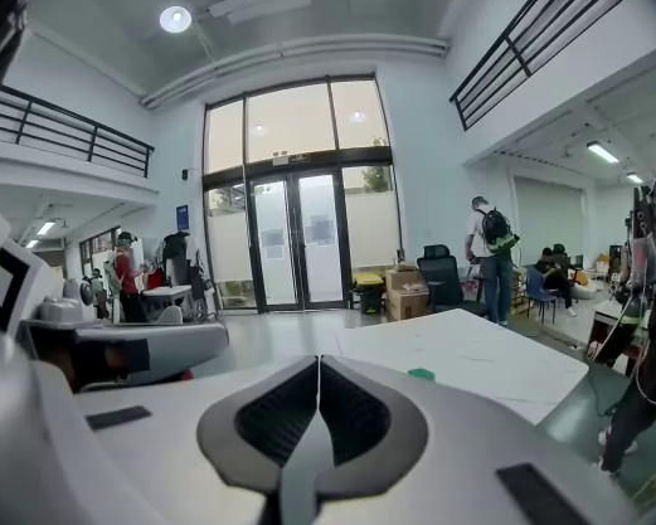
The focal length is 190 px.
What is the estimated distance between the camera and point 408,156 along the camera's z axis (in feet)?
8.98

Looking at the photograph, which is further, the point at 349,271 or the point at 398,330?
the point at 349,271

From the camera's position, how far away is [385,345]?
68.8cm

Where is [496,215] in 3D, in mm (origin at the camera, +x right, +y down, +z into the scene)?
(1903, -526, 1710)

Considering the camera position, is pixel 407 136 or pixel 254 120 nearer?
pixel 407 136

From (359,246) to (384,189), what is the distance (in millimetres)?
1089

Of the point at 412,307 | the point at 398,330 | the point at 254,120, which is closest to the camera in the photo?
the point at 398,330

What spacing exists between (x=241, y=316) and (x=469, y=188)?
4.63 metres

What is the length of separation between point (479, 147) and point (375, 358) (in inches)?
128.26

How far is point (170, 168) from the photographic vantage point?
2812mm

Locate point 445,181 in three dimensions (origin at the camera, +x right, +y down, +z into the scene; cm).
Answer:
(192.9, -132.4, 271.8)

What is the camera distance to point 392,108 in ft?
8.78

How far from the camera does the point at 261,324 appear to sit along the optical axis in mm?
2886

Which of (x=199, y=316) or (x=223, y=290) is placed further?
(x=223, y=290)

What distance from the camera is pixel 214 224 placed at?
127.76 inches

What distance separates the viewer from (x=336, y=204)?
3.15 meters

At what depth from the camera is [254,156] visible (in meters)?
3.06

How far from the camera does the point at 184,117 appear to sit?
2713 millimetres

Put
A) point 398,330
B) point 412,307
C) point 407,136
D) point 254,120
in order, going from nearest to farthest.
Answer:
1. point 398,330
2. point 412,307
3. point 407,136
4. point 254,120

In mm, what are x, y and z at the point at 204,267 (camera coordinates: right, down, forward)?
(-2220, 89, 3053)

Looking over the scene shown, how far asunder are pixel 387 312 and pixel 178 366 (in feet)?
10.02

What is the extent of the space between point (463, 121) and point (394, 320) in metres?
3.56

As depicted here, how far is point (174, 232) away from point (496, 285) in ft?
16.40
